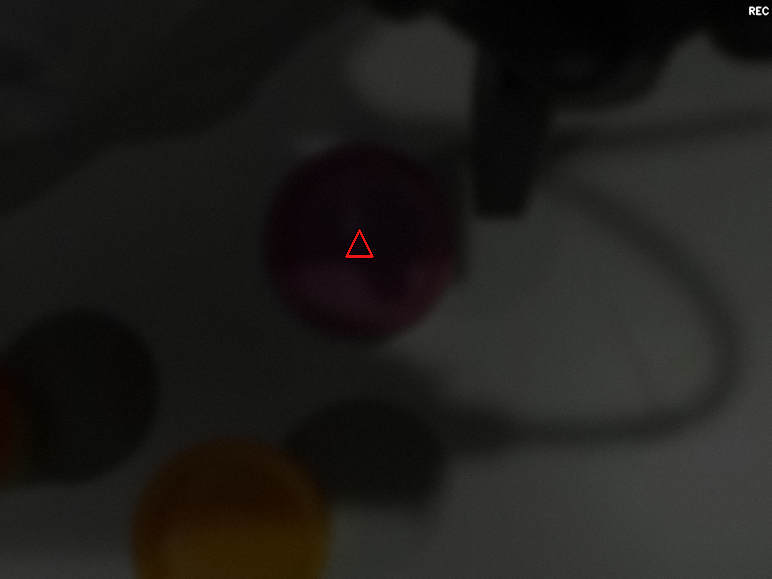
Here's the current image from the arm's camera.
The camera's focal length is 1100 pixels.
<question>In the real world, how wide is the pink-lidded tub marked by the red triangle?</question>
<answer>Around 5.2 cm.</answer>
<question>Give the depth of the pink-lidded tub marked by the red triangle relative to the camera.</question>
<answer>Around 28.4 cm.</answer>
